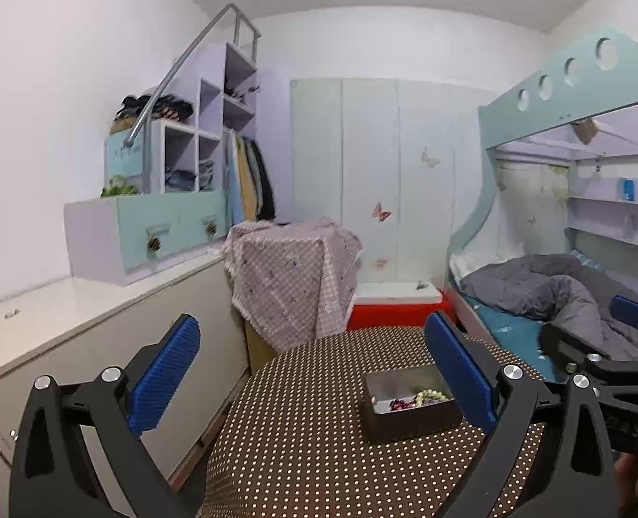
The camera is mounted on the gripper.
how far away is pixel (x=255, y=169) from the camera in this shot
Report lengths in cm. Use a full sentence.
The estimated depth of pixel (x=255, y=169) from the camera is 162cm.
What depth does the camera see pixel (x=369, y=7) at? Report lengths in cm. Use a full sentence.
Measured from the camera, pixel (x=369, y=7) is 152cm away.
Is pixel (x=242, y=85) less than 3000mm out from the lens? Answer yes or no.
Yes
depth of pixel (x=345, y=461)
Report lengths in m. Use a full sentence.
Looking through the camera, pixel (x=345, y=461) is about 0.30m away.
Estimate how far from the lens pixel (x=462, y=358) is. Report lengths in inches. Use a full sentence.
Pixel (x=462, y=358) sits 3in from the camera.
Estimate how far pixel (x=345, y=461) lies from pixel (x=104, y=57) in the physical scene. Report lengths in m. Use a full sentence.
The 3D distance between pixel (x=104, y=57) and pixel (x=345, y=461) comes to 1.62m.
